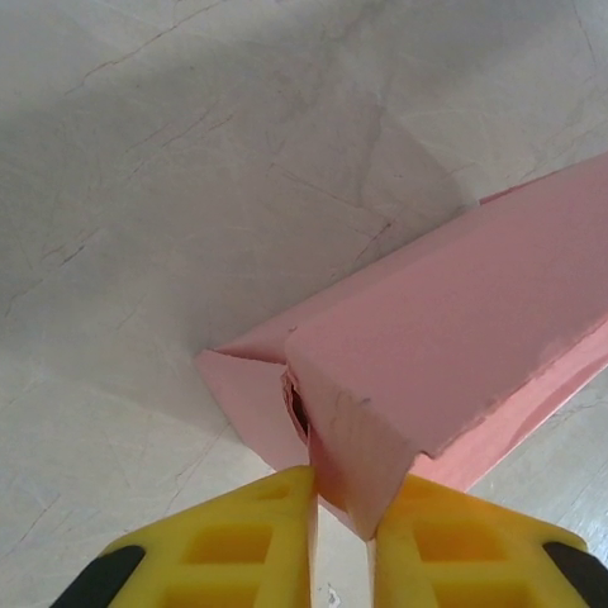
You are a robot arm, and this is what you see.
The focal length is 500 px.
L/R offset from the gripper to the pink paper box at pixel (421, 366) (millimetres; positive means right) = 13
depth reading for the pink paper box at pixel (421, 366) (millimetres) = 80
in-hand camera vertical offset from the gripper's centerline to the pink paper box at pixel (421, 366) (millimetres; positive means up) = 28
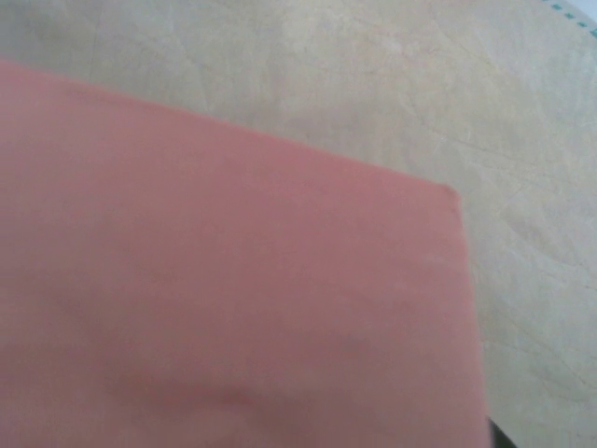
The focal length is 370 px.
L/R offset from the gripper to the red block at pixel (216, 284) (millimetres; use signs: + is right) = -25
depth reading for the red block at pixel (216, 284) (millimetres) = 110
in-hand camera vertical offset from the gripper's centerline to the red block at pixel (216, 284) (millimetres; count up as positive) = 8
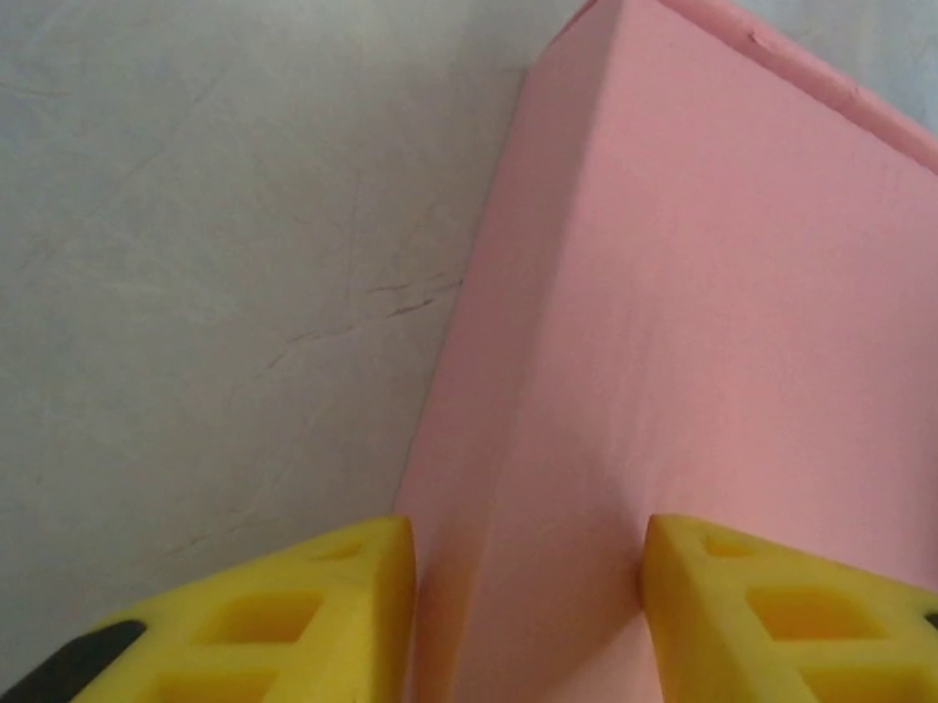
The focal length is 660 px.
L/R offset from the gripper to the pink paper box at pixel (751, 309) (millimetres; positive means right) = 36
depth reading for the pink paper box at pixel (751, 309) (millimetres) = 106
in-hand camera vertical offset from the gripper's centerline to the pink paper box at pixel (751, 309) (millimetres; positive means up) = 25
